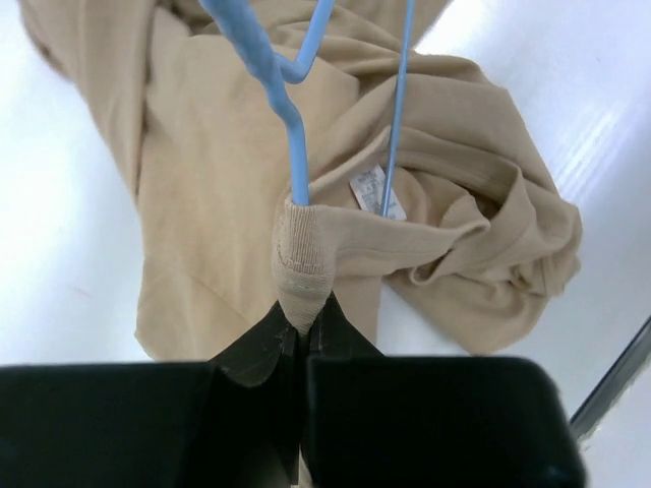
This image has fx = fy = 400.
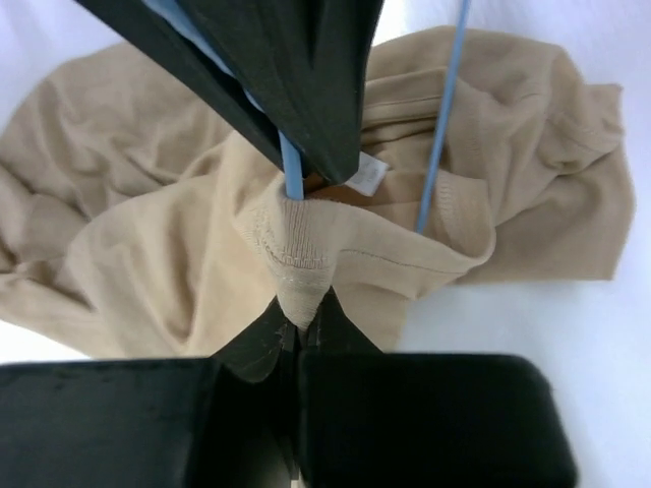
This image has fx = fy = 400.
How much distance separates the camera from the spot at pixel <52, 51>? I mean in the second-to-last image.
269 mm
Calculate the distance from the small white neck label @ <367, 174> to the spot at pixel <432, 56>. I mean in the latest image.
69 mm
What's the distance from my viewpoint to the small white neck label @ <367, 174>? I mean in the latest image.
197 mm
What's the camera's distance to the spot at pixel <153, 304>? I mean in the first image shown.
261 mm
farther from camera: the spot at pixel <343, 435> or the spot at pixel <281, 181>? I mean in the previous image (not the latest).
the spot at pixel <281, 181>
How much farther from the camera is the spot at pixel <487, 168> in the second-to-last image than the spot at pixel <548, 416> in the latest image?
191 mm
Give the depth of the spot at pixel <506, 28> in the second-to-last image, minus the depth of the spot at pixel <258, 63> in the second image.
184 mm
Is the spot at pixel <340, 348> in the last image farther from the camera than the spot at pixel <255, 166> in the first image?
no
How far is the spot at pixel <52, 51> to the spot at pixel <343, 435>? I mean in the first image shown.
338 mm
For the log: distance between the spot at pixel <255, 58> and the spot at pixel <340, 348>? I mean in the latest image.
58 mm
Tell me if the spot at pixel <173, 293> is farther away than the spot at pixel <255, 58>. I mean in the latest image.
yes
